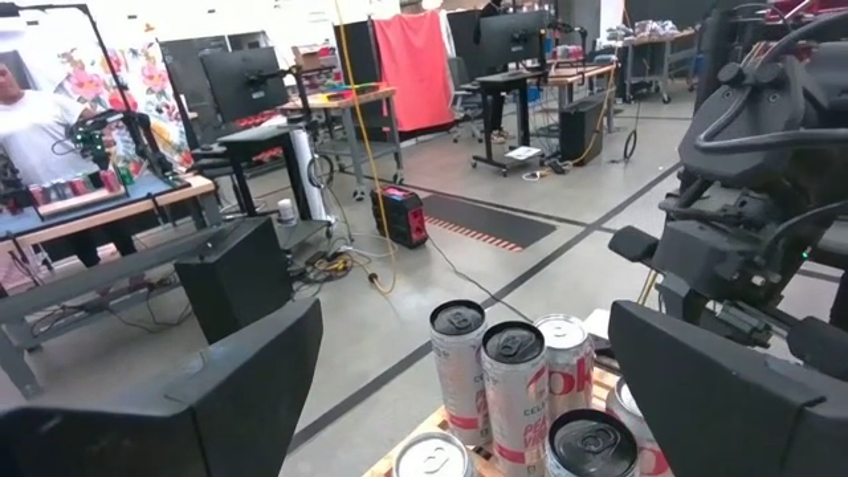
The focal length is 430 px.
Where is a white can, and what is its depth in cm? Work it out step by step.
Pixel: (513, 339)
Opposite edges: (489, 402), (545, 397)
Size in the image = sqrt((545 - 489)**2 + (402 - 397)**2) = 56 px
Actual size ~ 4.9 cm
Distance from the camera = focal length * actual size / size in the image = 430 * 4.9 / 56 = 37.6 cm
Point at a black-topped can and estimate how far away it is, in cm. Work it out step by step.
Pixel: (590, 444)
Opposite edges: (546, 443), (636, 443)
Size in the image = 636 - 546 = 90 px
Actual size ~ 5.5 cm
Distance from the camera = focal length * actual size / size in the image = 430 * 5.5 / 90 = 26.3 cm
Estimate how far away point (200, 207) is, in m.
2.675
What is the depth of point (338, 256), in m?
3.274
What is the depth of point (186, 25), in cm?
435.8
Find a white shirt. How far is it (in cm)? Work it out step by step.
Pixel: (36, 119)
Opposite edges: (34, 90), (54, 179)
Size in the image = sqrt((54 - 34)**2 + (179 - 90)**2) = 91 px
Actual size ~ 49.1 cm
Distance from the camera = focal length * actual size / size in the image = 430 * 49.1 / 91 = 232.0 cm
